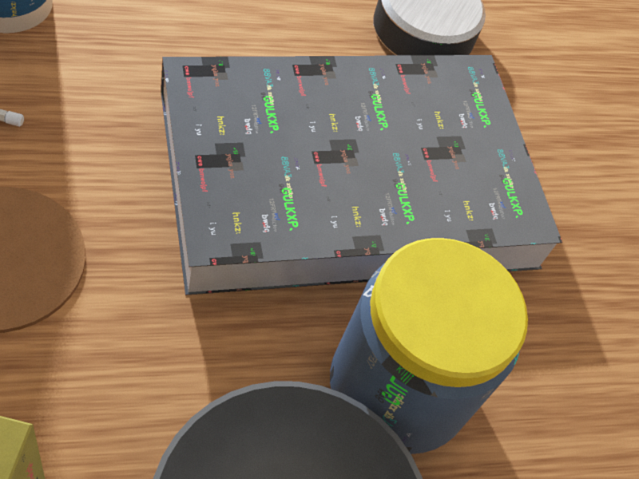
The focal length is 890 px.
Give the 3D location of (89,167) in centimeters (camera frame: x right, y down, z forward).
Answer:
(-15.3, -4.8, 59.3)

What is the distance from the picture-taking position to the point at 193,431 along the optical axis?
0.46 m

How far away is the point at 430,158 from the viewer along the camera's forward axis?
0.61m

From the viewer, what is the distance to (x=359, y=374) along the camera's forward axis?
0.48 metres

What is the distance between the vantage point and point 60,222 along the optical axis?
1.843 feet

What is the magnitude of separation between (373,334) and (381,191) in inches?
5.84

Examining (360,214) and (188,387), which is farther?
(360,214)

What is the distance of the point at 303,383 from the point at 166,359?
96 millimetres

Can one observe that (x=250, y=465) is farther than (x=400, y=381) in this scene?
Yes

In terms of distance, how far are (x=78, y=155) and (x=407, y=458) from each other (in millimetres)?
299

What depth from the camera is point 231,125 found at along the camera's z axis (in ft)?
1.93

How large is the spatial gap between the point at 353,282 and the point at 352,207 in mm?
50

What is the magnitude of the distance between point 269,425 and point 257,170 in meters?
0.17

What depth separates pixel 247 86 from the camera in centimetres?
61.0

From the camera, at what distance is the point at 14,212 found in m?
0.56

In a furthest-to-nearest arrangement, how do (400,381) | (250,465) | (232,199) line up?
(232,199) → (250,465) → (400,381)

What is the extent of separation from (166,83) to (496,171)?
23.2cm

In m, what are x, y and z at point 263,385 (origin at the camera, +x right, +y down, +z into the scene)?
(-0.030, 0.078, 0.474)

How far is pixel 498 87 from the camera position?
65.5cm

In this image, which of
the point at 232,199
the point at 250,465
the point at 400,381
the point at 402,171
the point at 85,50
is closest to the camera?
the point at 400,381

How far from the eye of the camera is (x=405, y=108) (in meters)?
0.63

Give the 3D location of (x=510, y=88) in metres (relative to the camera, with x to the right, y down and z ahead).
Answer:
(0.152, -0.120, 0.708)
